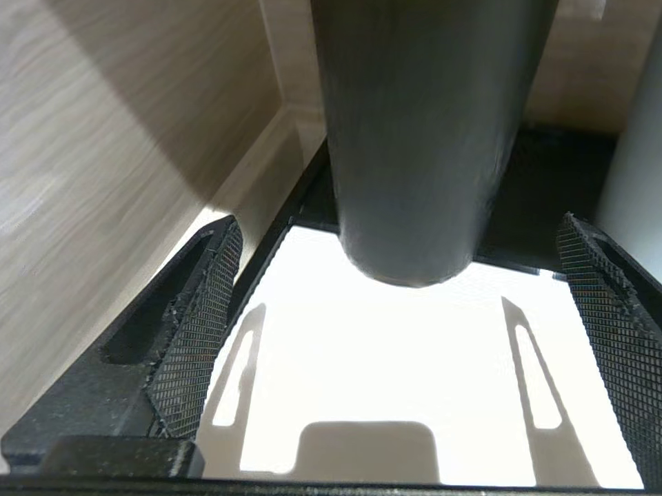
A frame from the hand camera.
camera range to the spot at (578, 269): 4.2 inches
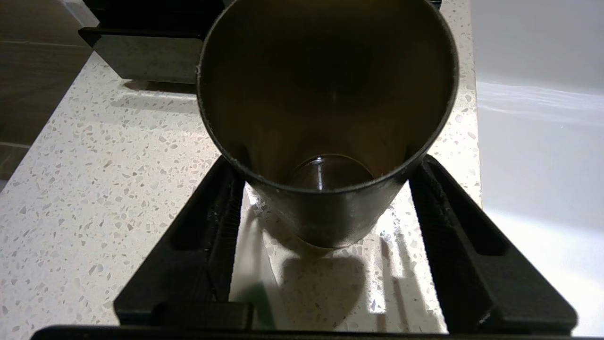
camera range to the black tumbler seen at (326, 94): 4.4 inches
